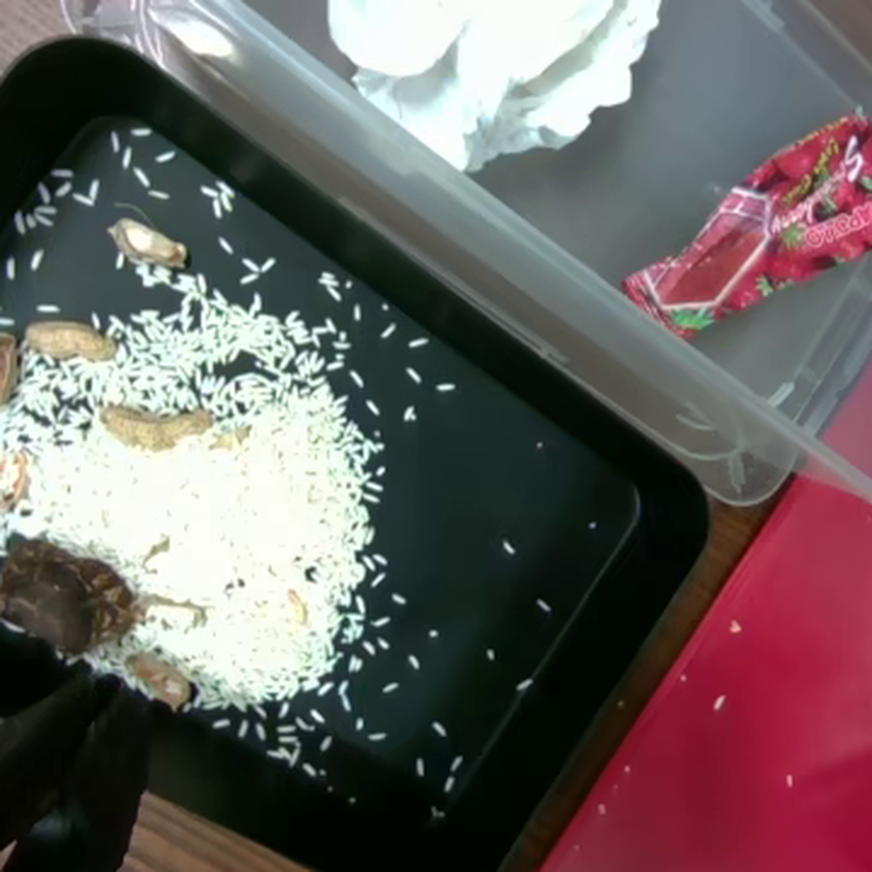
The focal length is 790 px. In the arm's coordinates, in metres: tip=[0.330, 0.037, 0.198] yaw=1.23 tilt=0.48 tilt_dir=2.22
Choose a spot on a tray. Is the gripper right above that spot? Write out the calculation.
Tray: pixel (534, 512)
Going straight down, the gripper lands at: (366, 495)
Offset right in the picture ~ 0.067 m
Offset up in the picture ~ -0.008 m
Picture right, in the arm's axes = (cos(yaw), sin(yaw)) = (cos(1.23), sin(1.23)) = (0.334, 0.942)
Picture up, in the arm's axes = (-sin(yaw), cos(yaw)) = (-0.942, 0.334)
Move = offset right * picture right + offset up * picture up = 0.067 * (0.334, 0.942) + (-0.008) * (-0.942, 0.334) = (0.030, 0.060) m
Goal = tip + move = (0.330, 0.037) + (0.030, 0.060) = (0.360, 0.097) m
Distance to move = sqrt(0.030**2 + 0.060**2) = 0.067 m
Lined up (within 0.02 m)? 0.067 >= 0.02, so no
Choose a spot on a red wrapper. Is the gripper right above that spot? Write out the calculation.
Red wrapper: pixel (815, 209)
Going straight down, the gripper lands at: (366, 495)
Offset right in the picture ~ 0.179 m
Offset up in the picture ~ 0.114 m
Picture right, in the arm's axes = (cos(yaw), sin(yaw)) = (cos(1.23), sin(1.23)) = (0.334, 0.942)
Picture up, in the arm's axes = (-sin(yaw), cos(yaw)) = (-0.942, 0.334)
Move = offset right * picture right + offset up * picture up = 0.179 * (0.334, 0.942) + 0.114 * (-0.942, 0.334) = (-0.048, 0.207) m
Goal = tip + move = (0.330, 0.037) + (-0.048, 0.207) = (0.282, 0.244) m
Distance to move = sqrt((-0.048)**2 + 0.207**2) = 0.212 m
Lined up (within 0.02 m)? 0.212 >= 0.02, so no
